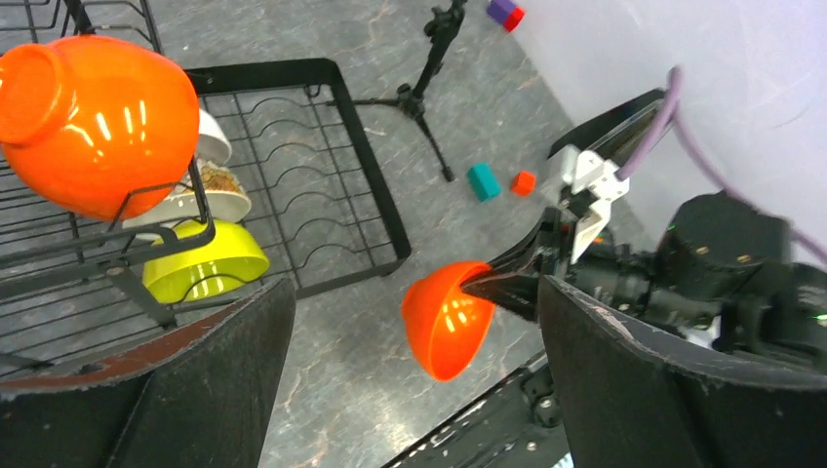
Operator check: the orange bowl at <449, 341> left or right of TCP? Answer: right
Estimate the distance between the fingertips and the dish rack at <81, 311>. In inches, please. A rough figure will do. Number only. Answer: 17
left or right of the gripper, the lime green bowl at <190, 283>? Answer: left
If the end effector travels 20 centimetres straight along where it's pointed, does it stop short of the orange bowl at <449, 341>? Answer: No.
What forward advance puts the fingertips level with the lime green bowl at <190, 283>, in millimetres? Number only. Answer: 151
